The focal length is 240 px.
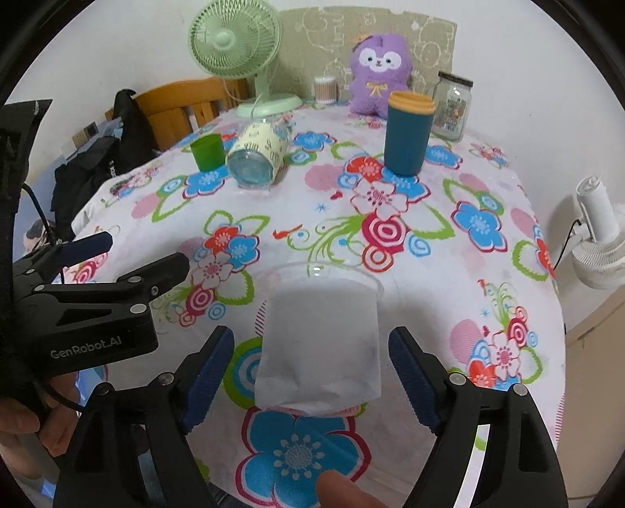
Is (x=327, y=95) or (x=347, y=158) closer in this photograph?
(x=347, y=158)

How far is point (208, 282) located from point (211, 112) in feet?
2.437

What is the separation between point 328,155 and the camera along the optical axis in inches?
12.92

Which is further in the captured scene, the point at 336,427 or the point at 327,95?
the point at 327,95

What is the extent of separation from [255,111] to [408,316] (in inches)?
21.51

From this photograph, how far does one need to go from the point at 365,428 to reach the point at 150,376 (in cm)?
17.1

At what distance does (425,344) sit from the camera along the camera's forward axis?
16.0 centimetres

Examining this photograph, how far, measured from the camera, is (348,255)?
215mm

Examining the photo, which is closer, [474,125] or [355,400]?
[355,400]

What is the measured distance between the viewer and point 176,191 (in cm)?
30.7

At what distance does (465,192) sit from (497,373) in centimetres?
24.0

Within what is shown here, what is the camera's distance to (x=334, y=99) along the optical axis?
0.511 m

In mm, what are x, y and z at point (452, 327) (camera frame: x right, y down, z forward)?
(114, 49, 166)

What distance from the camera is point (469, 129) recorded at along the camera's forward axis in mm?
434

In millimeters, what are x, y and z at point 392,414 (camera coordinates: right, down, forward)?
(55, 99, 133)

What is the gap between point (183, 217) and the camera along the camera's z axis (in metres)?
0.268

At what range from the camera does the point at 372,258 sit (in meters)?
0.211
